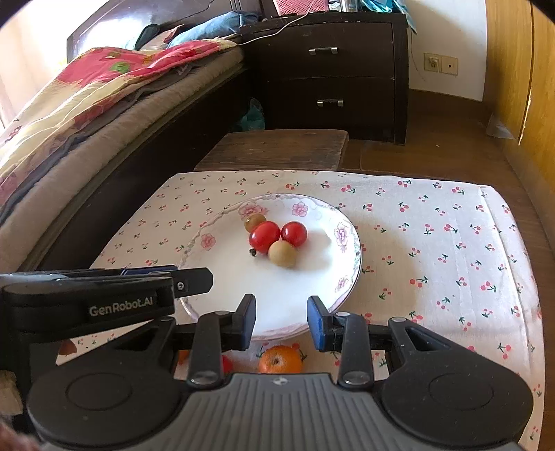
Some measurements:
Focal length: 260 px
foreground pick, the cherry-print cloth near (450, 243) vs the wooden stool near (278, 154) ... cherry-print cloth
Euclidean the orange near (280, 360)–the wooden stool near (278, 154) (cm) ... 36
the spot at pixel (118, 173) farther than the orange near (280, 360) by (cm) ... 22
measured distance the spot at pixel (436, 277) to the cherry-print cloth near (450, 243) (cm) ... 5
the spot at pixel (125, 124) z-depth (cm) ... 40
